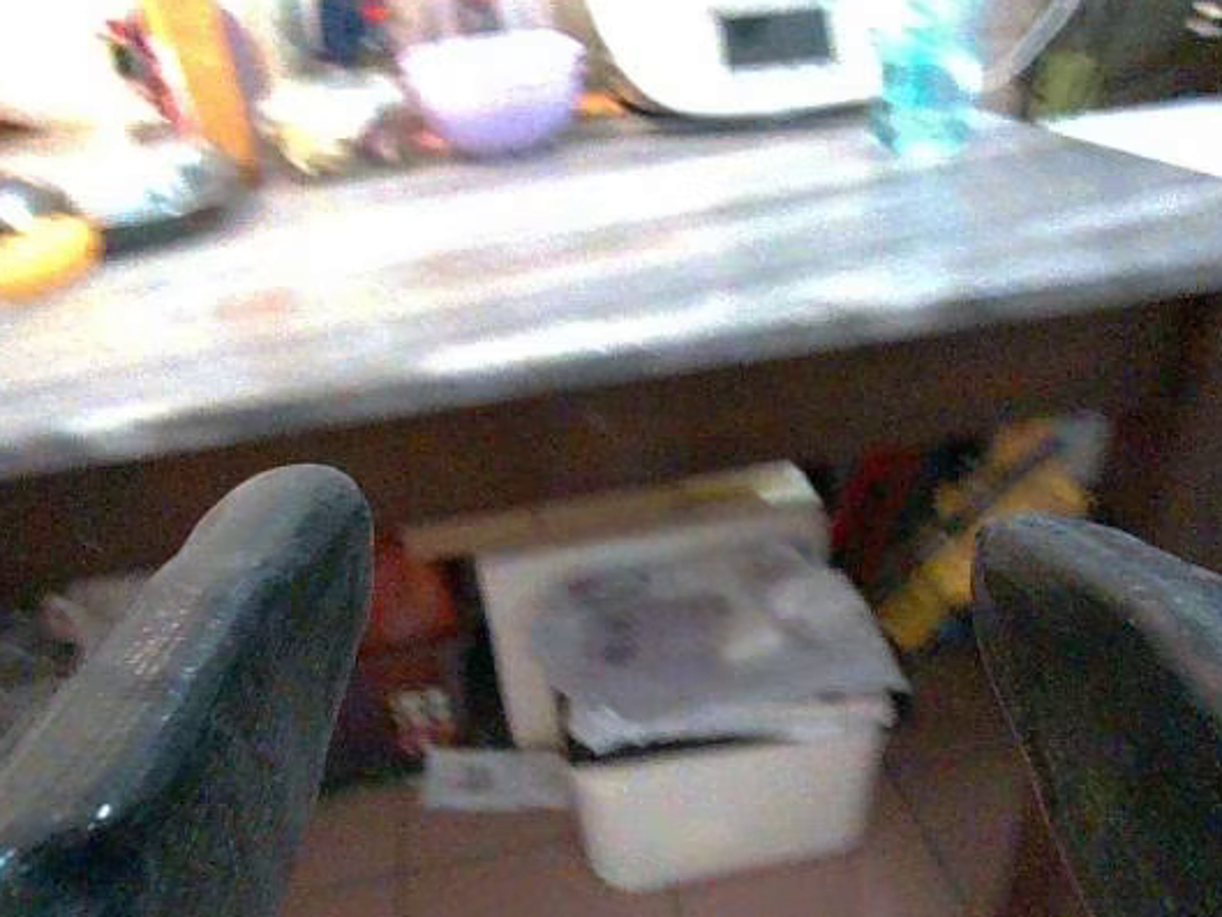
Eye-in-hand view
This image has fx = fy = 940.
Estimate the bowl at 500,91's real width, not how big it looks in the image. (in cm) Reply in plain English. Looks like 13.0 cm.
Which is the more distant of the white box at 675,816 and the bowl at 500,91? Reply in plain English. It's the white box.
